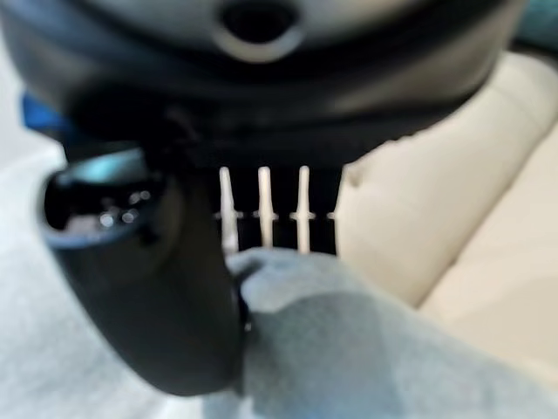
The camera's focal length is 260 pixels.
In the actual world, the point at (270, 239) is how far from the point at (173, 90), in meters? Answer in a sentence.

Between the point at (270, 239) and the point at (173, 90), the distance is 0.106 meters.

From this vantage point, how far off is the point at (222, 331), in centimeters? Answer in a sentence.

The distance between the lens and the point at (222, 331) is 8.1 centimeters.

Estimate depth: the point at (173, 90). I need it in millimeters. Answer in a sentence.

The range from the camera to the point at (173, 90) is 46 millimeters.

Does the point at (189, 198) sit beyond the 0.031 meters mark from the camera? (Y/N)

Y

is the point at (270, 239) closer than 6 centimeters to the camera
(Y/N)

N

